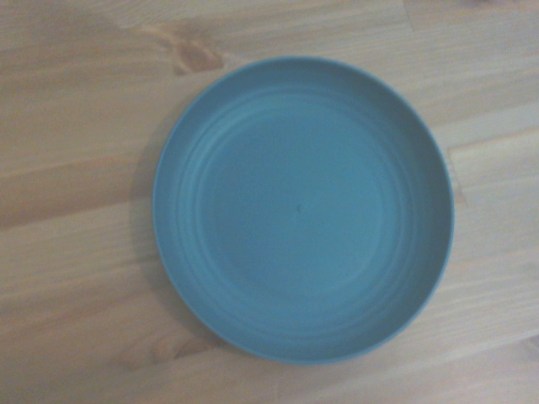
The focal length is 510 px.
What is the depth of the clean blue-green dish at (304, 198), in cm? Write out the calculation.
Physical size ~ 20.2 cm
Opposite edges: (303, 57), (303, 363)
Size in pixels = 363 - 57 = 306 px
Distance = focal length * physical size / size in pixels = 510 * 20.2 / 306 = 33.7 cm
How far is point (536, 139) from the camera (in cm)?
38.5
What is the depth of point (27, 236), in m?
0.33
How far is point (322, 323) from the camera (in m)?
0.33
